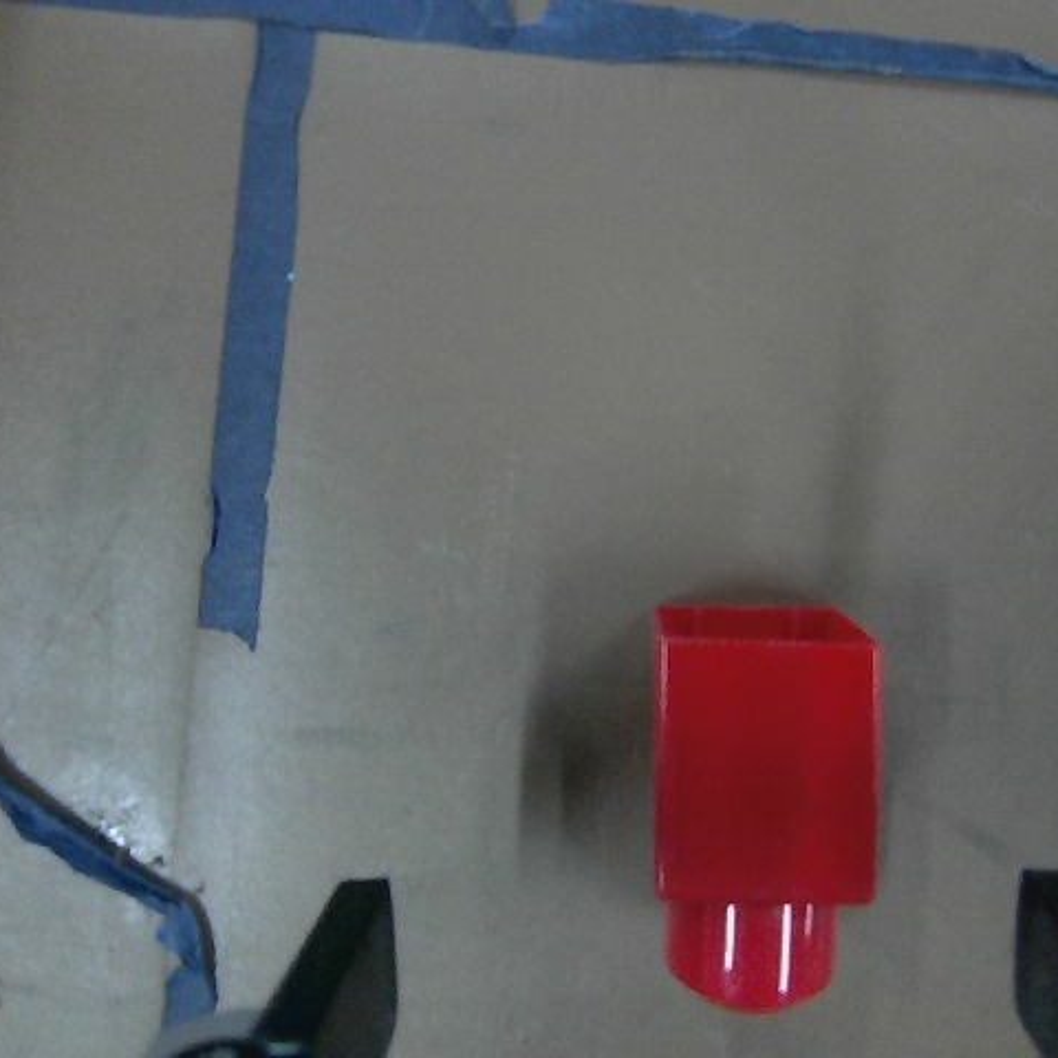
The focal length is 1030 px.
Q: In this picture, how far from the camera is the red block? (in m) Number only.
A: 0.141
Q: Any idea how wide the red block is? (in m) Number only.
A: 0.030
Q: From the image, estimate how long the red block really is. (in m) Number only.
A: 0.059
